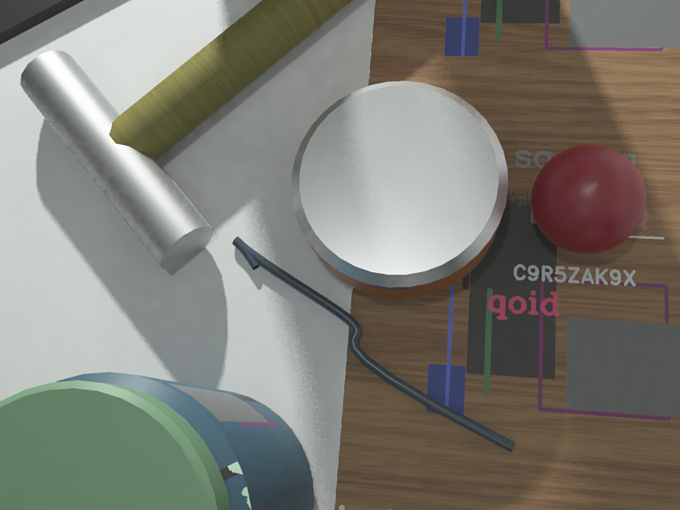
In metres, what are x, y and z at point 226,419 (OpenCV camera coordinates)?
(-0.032, 0.047, 0.209)

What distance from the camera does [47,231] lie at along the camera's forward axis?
333mm

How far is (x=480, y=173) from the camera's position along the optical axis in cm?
27.9

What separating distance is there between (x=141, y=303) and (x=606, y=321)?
0.645ft

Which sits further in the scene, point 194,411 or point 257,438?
point 257,438

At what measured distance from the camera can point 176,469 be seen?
0.172 meters

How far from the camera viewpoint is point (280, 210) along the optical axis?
322mm

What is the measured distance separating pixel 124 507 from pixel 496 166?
180mm

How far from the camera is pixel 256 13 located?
31.8cm

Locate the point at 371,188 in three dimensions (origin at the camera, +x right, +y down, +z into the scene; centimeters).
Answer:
(1.2, -2.6, 28.3)

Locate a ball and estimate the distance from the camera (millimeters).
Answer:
(588,199), 267 millimeters

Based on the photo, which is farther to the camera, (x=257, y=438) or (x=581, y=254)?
(x=581, y=254)

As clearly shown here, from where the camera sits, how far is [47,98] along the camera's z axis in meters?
0.320

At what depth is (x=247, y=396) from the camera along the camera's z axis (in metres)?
0.299

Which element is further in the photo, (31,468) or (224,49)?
(224,49)

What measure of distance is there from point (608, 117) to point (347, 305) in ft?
0.457

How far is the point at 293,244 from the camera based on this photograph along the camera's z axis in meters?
0.318

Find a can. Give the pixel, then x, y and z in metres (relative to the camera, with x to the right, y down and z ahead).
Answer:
(399, 188), at (0.023, -0.026, 0.282)

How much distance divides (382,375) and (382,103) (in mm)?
110
